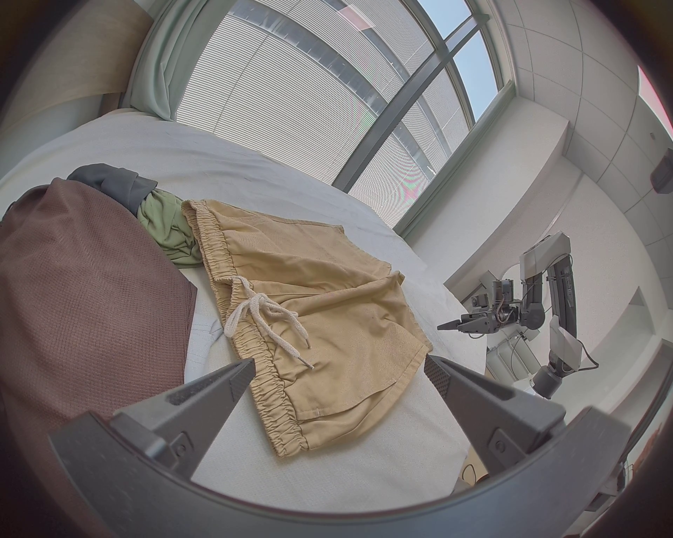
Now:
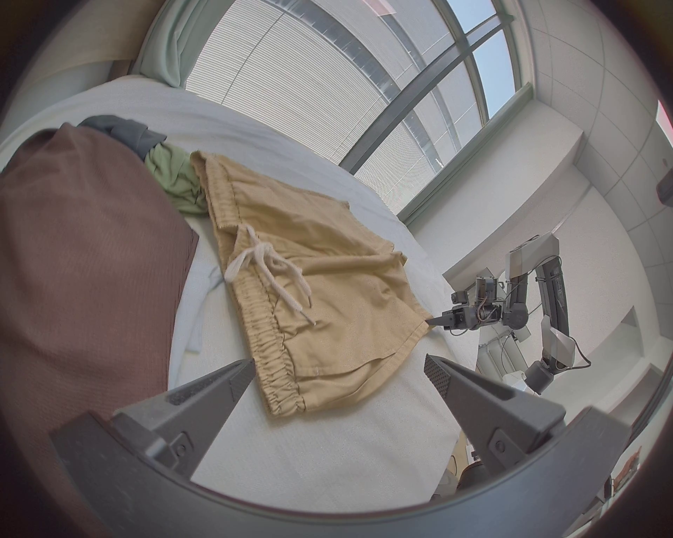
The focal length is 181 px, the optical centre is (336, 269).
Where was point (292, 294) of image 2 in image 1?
[289, 340]
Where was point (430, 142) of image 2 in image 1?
[420, 150]
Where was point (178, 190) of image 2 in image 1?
[172, 243]
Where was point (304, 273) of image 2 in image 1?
[300, 315]
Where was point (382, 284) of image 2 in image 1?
[381, 311]
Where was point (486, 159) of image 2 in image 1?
[476, 163]
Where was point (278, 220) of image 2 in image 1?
[271, 265]
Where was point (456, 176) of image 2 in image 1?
[448, 183]
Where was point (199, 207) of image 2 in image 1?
[194, 258]
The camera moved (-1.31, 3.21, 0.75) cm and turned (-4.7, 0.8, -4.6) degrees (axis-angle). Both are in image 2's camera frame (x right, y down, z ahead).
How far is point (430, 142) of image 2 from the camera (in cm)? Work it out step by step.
Match in image 1: (420, 150)
Lens distortion: too large to triangulate
Estimated depth ≈ 140.0 cm
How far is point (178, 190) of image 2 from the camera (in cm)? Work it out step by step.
Match in image 1: (172, 243)
Lens distortion: too large to triangulate
Estimated depth ≈ 16.0 cm
